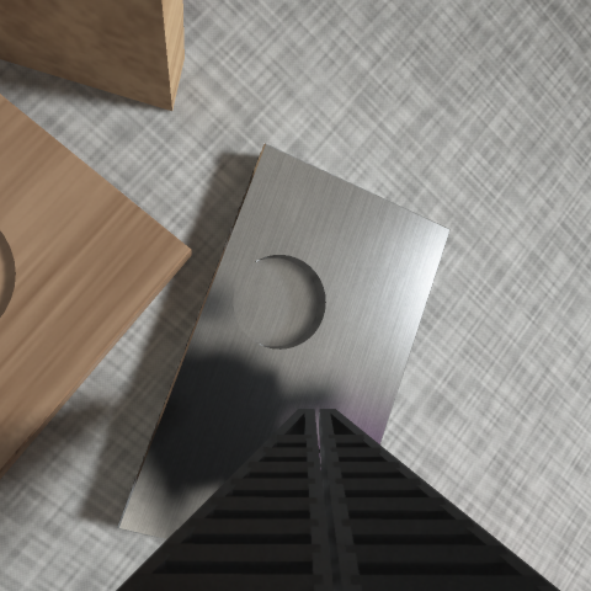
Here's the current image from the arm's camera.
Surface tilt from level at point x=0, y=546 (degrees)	0°
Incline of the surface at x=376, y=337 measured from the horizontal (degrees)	0°
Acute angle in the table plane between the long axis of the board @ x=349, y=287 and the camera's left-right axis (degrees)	70°
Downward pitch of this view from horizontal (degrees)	76°
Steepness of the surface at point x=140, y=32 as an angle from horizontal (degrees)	90°
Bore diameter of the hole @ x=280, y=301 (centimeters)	3cm
